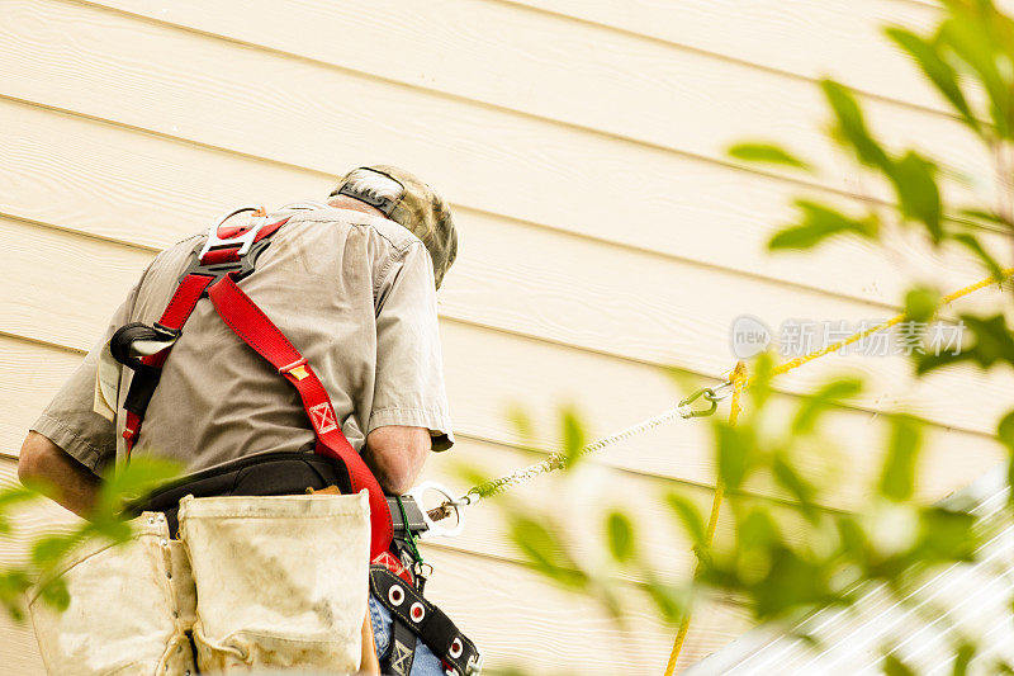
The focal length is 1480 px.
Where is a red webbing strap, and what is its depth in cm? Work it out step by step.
Location: (309, 396)
Endpoints: (223, 279), (391, 540)
Size in the image = sqrt((391 - 223)**2 + (540 - 279)**2) = 310 px
Actual size ~ 41.3 cm
Distance = focal length * actual size / size in the image = 1480 * 41.3 / 310 = 197.2 cm
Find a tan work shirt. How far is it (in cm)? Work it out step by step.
Location: (317, 310)
Endpoints: (39, 431), (435, 294)
Size in the image = sqrt((435 - 39)**2 + (431 - 294)**2) = 419 px
Actual size ~ 57.5 cm
Distance = focal length * actual size / size in the image = 1480 * 57.5 / 419 = 203.1 cm
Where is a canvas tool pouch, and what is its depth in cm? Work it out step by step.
Location: (278, 580)
Endpoints: (181, 539), (364, 613)
Size in the image = sqrt((364 - 181)**2 + (613 - 539)**2) = 197 px
Actual size ~ 23.3 cm
Distance = focal length * actual size / size in the image = 1480 * 23.3 / 197 = 175.0 cm
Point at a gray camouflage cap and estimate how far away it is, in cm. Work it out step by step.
Location: (406, 208)
Endpoints: (354, 169), (456, 250)
Size in the image = sqrt((456 - 354)**2 + (250 - 169)**2) = 130 px
Actual size ~ 20.9 cm
Distance = focal length * actual size / size in the image = 1480 * 20.9 / 130 = 237.9 cm
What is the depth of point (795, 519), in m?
1.147
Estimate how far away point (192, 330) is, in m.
2.025
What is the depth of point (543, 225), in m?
2.628
